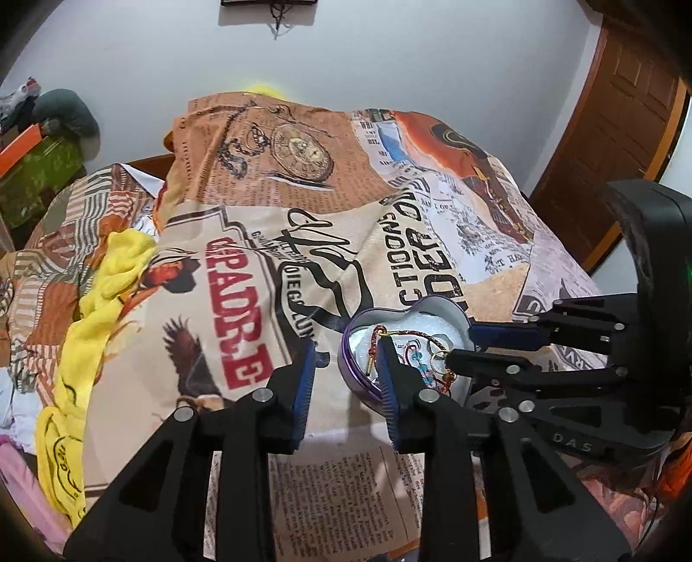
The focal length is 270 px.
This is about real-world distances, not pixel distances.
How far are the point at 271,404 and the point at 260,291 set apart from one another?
0.138 meters

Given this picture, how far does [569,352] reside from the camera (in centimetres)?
18.4

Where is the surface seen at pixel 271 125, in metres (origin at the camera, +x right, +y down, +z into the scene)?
(-0.131, -0.268, 0.395)

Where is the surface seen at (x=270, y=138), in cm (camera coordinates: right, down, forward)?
(-12.9, -23.7, 39.1)

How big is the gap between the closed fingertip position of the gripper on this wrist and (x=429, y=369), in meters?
0.081

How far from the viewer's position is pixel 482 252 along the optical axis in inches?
11.02

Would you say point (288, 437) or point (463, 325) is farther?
point (463, 325)

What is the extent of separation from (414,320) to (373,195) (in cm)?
29.0

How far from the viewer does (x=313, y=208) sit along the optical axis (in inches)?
15.58

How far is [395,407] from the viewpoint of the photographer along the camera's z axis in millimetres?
79

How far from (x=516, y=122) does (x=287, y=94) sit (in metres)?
1.497

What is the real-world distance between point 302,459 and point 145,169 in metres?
0.807

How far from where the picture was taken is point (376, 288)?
23.5 cm

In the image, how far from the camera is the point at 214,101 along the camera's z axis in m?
0.402

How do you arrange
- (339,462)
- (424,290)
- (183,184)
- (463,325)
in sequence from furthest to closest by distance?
(183,184)
(424,290)
(463,325)
(339,462)

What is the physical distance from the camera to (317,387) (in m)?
0.182

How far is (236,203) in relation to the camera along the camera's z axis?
351mm

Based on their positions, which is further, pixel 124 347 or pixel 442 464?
pixel 124 347

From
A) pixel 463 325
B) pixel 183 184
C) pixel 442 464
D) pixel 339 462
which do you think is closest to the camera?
pixel 442 464

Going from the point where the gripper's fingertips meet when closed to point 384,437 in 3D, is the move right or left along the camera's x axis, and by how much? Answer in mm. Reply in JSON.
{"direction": "right", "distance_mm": 26}

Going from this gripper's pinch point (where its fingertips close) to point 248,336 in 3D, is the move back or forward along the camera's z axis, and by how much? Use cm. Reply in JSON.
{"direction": "forward", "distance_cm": 4.7}

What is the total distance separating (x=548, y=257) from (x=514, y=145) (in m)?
1.761

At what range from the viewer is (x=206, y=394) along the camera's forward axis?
0.146 metres

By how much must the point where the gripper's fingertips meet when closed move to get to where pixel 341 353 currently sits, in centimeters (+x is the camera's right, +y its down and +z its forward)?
(-0.4, 1.8, 5.3)

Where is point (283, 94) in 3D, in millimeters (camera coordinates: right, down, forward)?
(-297, -865, 1002)
